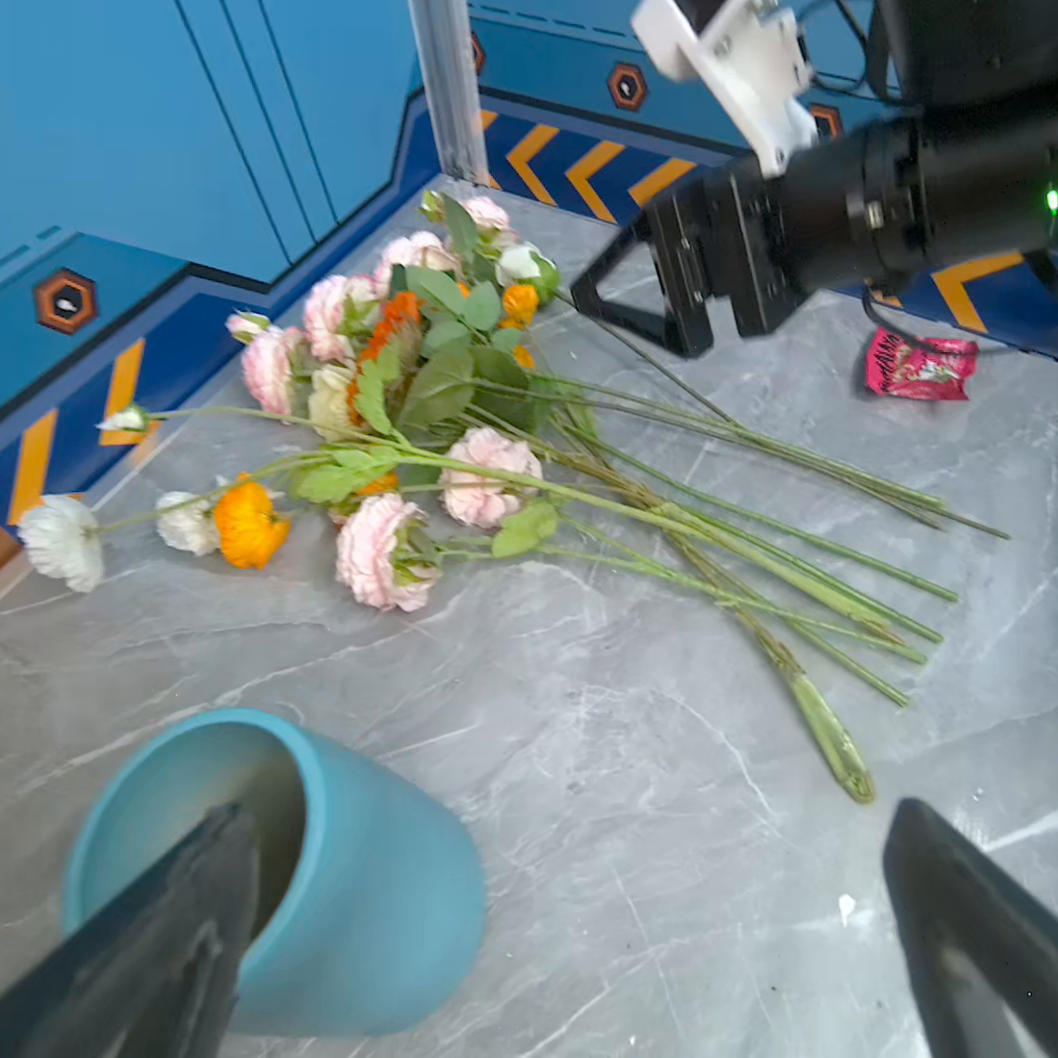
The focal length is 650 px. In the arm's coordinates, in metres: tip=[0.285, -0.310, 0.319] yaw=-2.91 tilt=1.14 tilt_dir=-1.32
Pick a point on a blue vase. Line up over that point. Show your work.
Blue vase: at (369, 879)
Where the gripper would land: (591, 974)
Error right in the picture ~ -0.067 m
Error up in the picture ~ 0.015 m
Picture right, in the arm's axes = (cos(yaw), sin(yaw)) = (cos(-2.91), sin(-2.91)) = (-0.973, -0.230)
Picture up, in the arm's axes = (-sin(yaw), cos(yaw)) = (0.230, -0.973)
Move = error right * picture right + error up * picture up = -0.067 * (-0.973, -0.230) + 0.015 * (0.230, -0.973) = (0.069, 0.001) m
New position = tip + move = (0.285, -0.310) + (0.069, 0.001) = (0.354, -0.309) m
Length of the move = sqrt(0.069**2 + 0.001**2) = 0.069 m
Lined up to begin with (within 0.02 m)? 0.069 >= 0.02, so no
